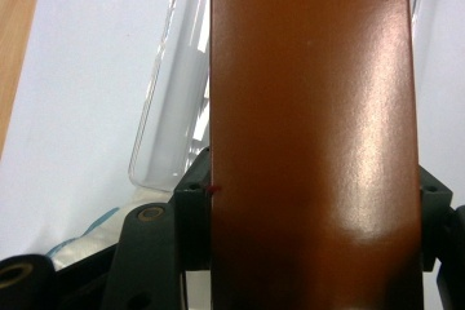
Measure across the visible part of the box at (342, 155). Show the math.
Actual size ~ 5.4 cm
Edges: (213, 155), (417, 155)
Size in pixels = 417 - 213 = 204 px
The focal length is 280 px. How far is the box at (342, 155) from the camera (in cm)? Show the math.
Depth = focal length * actual size / size in pixels = 280 * 5.4 / 204 = 7.4 cm
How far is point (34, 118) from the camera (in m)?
0.272
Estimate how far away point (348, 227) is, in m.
0.072
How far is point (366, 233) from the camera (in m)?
0.072
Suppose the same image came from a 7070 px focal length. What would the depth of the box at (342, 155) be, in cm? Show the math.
Depth = focal length * actual size / size in pixels = 7070 * 5.4 / 204 = 187.1 cm
